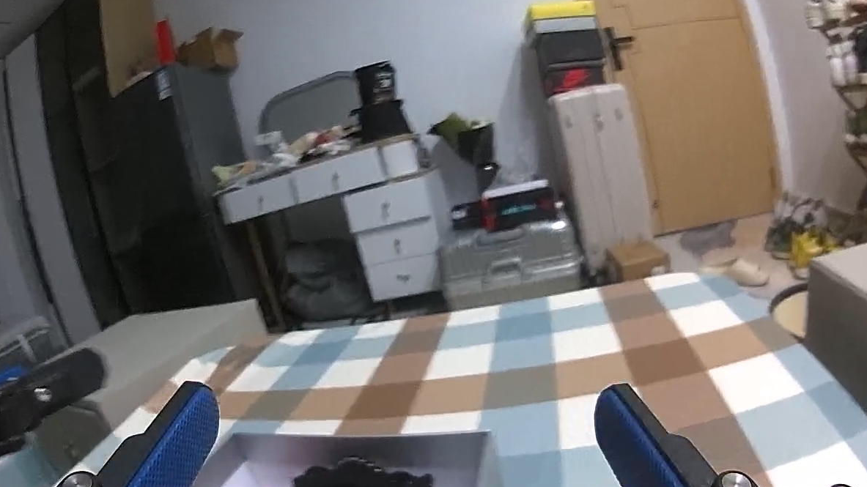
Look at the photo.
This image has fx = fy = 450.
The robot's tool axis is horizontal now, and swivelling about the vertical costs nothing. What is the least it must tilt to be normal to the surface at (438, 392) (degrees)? 90 degrees
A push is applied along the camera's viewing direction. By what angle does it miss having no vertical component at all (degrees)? 12 degrees
